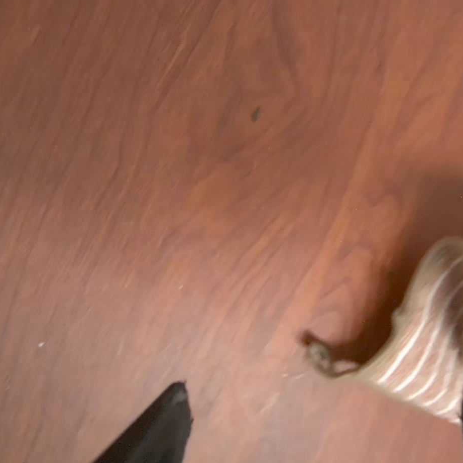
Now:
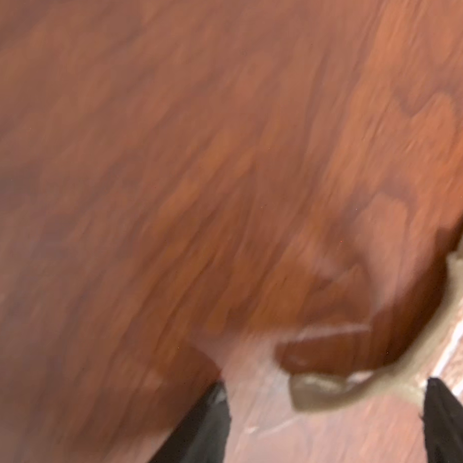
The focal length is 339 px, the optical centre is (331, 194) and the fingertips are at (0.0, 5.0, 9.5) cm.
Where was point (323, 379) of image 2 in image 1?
[322, 359]
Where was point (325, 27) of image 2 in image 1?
[330, 166]
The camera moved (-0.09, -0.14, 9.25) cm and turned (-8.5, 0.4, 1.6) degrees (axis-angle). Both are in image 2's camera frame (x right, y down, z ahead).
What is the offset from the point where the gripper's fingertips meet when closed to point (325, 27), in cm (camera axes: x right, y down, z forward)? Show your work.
Match in image 1: (330, 166)
Lens distortion: small
Without the rotation = (330, 166) rotated by (8.5, -0.4, -1.6) degrees = (326, 114)
Disparity in y = 114 - 27 = 87 px
Pixels from centre = 114 - 194 = -80 px
Depth = (focal length * move down - pixels from centre * move ahead) / disparity = (339 * (-0.14) - (-80) * 9.25) / 87 = (-47.46 - (-740)) / 87 = 692.54 / 87 = 8.0 cm
Right of the camera ~ -0.1 cm
Down from the camera ~ -3.7 cm
From the fingertips = (right, down, depth) - fingertips = (-0.1, -3.7, 8.0) - (0.0, 5.0, 9.5) = (-0.1, -8.7, -1.5) cm
Would the fingertips close on that exact spot? no
